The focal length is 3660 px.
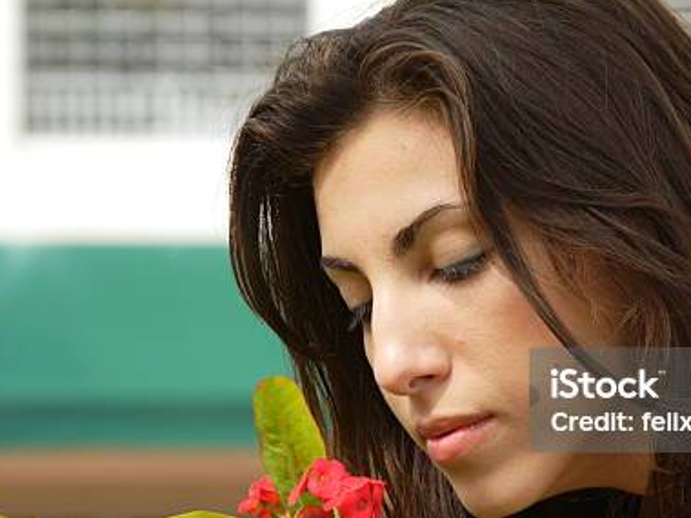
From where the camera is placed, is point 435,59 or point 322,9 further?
point 322,9

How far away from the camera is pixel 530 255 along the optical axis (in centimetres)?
301

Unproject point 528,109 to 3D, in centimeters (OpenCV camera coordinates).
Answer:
(15, -12, 307)

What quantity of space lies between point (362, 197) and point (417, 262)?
0.34 feet

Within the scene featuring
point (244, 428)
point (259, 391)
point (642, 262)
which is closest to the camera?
point (259, 391)

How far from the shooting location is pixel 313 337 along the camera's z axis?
3.46 m

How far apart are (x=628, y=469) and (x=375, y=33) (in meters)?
0.46

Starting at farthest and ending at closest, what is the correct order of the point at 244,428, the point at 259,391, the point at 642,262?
1. the point at 244,428
2. the point at 642,262
3. the point at 259,391

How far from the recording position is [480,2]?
318 cm

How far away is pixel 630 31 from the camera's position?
3236 mm

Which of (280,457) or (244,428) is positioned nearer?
(280,457)

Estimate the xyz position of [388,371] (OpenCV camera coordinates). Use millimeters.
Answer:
(33, 87, 2841)

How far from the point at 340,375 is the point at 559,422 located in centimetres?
51

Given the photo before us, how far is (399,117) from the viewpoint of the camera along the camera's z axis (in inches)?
122

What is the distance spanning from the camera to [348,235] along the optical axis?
2941mm

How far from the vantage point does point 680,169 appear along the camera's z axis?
317 centimetres

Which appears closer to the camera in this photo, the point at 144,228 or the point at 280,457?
the point at 280,457

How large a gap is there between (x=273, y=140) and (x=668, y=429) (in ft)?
1.51

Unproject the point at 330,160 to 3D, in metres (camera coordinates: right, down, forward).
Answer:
(-0.01, -0.08, 3.17)

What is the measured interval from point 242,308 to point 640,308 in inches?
468

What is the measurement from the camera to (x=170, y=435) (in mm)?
14849

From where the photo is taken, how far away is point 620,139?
10.1 feet

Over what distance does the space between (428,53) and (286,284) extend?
427 millimetres
